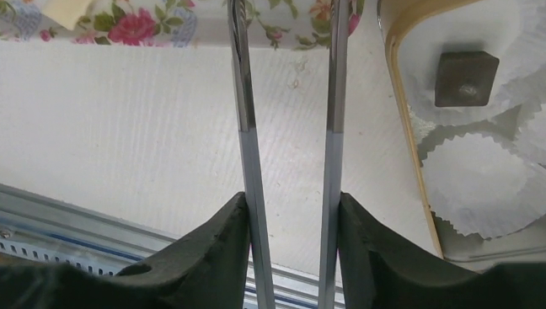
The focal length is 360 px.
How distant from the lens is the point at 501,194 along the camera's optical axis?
0.237 meters

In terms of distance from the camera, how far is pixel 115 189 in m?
0.306

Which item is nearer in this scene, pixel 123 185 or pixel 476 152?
pixel 476 152

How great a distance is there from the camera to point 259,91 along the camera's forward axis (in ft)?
0.741

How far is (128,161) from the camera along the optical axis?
28.2 cm

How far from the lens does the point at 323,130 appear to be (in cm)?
23.8

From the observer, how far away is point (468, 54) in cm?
17.7

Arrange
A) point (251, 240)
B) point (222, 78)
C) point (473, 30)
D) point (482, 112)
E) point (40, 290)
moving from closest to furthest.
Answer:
point (40, 290) < point (251, 240) < point (473, 30) < point (482, 112) < point (222, 78)

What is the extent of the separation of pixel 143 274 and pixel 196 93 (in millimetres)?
176

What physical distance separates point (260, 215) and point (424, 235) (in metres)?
0.212

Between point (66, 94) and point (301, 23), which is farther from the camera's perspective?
point (66, 94)

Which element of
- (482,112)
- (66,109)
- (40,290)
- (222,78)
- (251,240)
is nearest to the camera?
(40,290)

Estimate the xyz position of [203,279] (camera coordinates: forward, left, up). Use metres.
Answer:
(0.070, 0.013, -0.024)

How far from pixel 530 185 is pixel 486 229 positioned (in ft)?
0.133

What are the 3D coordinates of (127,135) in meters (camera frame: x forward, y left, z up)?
(0.265, 0.102, 0.013)

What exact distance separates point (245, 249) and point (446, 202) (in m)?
0.169

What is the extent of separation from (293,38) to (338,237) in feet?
0.358

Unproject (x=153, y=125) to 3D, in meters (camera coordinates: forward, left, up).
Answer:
(0.256, 0.081, 0.020)

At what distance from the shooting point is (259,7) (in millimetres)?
190

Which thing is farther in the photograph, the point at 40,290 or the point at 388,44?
the point at 388,44

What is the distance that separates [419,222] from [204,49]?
0.208m

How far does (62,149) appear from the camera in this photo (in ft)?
0.931

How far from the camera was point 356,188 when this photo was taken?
10.57 inches
